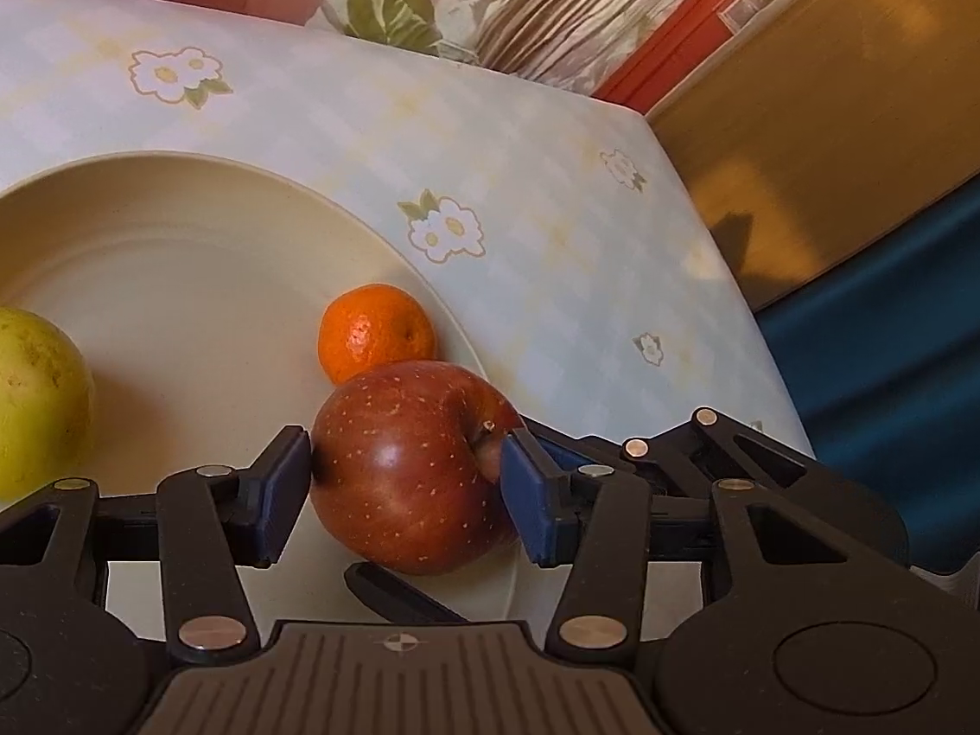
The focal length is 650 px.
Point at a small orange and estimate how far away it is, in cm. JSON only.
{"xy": [369, 326], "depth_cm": 19.8}
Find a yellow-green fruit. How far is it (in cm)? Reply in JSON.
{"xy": [4, 385], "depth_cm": 12.2}
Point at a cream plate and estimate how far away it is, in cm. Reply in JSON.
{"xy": [191, 276], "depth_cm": 20.2}
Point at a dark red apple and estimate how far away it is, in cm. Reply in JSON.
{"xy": [407, 439], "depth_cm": 14.5}
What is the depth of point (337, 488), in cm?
14.8
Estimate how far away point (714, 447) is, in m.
0.178
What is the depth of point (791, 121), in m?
0.582
